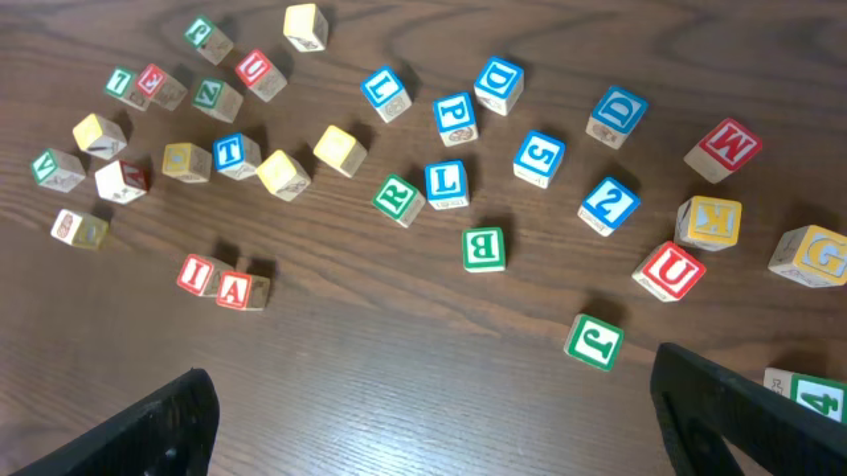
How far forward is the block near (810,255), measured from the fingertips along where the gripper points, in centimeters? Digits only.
17.3
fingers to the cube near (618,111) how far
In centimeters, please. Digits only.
29.6
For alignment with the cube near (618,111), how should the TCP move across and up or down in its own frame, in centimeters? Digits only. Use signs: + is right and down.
(14.6, -2.3)
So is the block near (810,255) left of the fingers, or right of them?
right
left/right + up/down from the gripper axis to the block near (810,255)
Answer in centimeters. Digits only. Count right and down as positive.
(25.0, 5.4)
